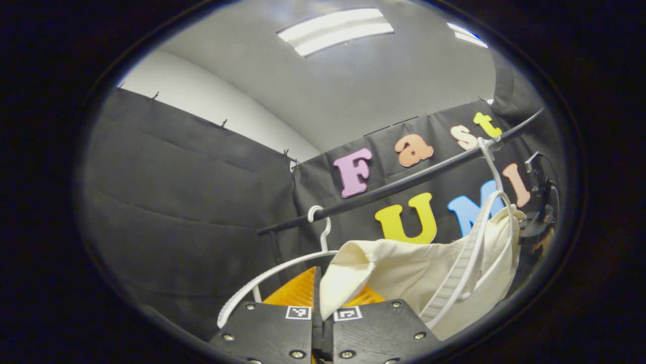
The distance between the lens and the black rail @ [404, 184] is 8.5 inches.
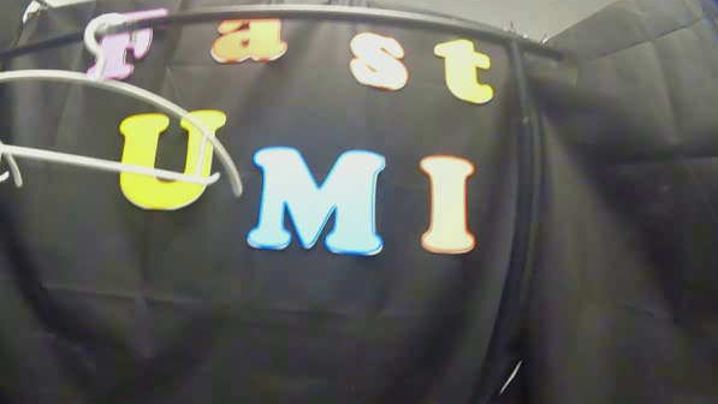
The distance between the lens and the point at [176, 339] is 31.3 inches.
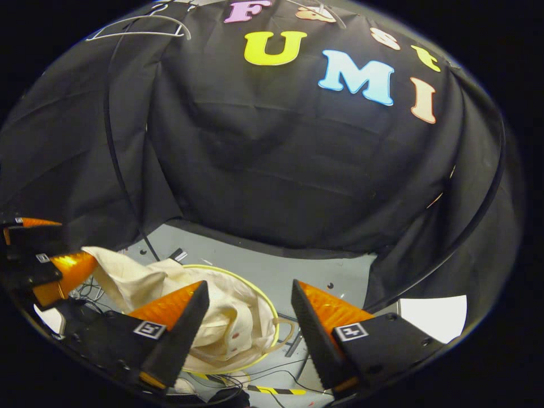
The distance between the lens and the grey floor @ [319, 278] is 34.7 inches.
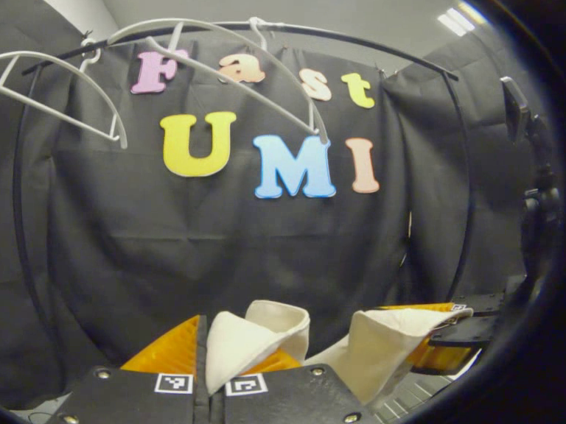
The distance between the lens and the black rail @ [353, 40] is 13.3 inches.
